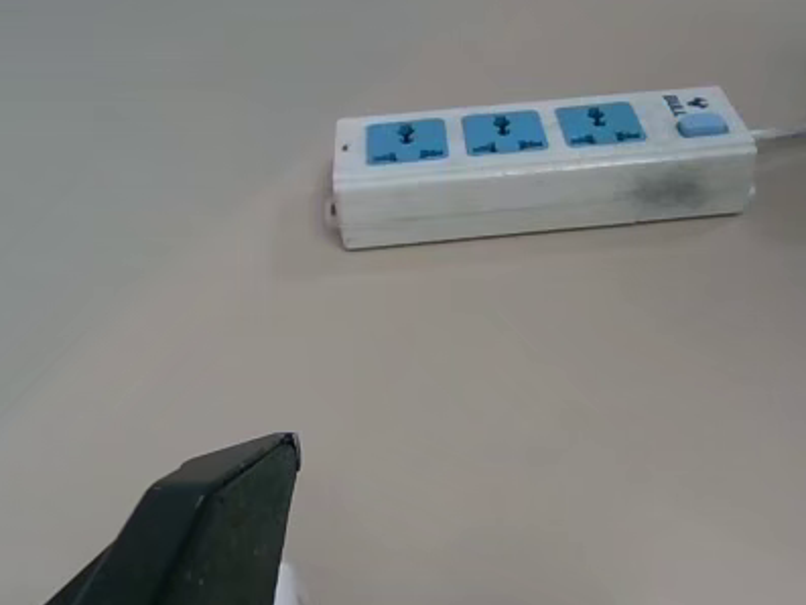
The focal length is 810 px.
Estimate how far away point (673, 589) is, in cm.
22.7
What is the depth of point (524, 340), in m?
0.302
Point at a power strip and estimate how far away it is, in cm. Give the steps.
Location: (467, 173)
Edges: (333, 185), (754, 147)
Size in pixels = √((754 − 333)² + (185 − 147)²) = 423 px
Actual size ≈ 17.3 cm
Depth = focal length × actual size ÷ size in pixels = 810 × 17.3 ÷ 423 = 33.1 cm
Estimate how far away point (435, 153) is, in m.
0.335
